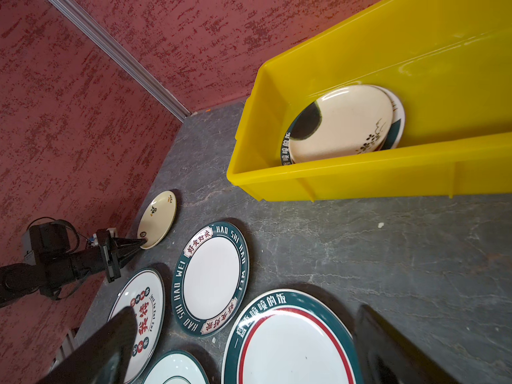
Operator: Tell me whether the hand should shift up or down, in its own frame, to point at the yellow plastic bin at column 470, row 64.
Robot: In the end effector's frame, the vertical direction toward the yellow plastic bin at column 470, row 64 is up.
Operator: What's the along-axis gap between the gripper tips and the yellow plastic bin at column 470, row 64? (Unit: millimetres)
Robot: The fingertips would draw even with the yellow plastic bin at column 470, row 64 after a forward move of 266 mm.
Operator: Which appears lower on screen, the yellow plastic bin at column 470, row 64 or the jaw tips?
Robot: In the frame, the jaw tips appear lower than the yellow plastic bin at column 470, row 64.
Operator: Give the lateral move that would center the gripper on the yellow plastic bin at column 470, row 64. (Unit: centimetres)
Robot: Laterally, the yellow plastic bin at column 470, row 64 lies away from the gripper tips by 29.2 cm to the right.
